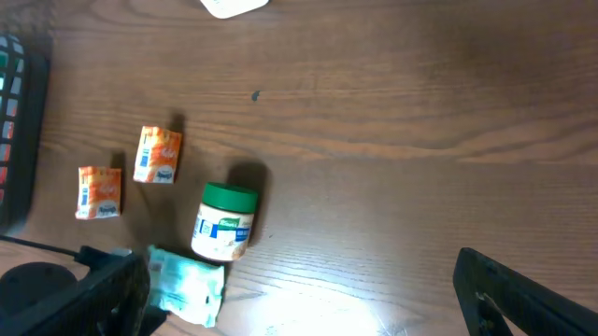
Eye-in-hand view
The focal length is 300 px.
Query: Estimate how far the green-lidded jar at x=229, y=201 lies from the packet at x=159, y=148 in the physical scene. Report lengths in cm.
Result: Estimated: 13.6 cm.
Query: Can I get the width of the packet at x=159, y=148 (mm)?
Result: Looks like 51 mm.
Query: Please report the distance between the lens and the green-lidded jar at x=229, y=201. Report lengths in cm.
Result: 34.9 cm.
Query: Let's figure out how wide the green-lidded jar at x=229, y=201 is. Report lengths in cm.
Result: Maybe 6.2 cm.
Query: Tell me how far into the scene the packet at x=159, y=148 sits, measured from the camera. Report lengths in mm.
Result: About 404 mm from the camera.
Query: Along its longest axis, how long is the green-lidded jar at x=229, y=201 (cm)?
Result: That's around 8.8 cm.
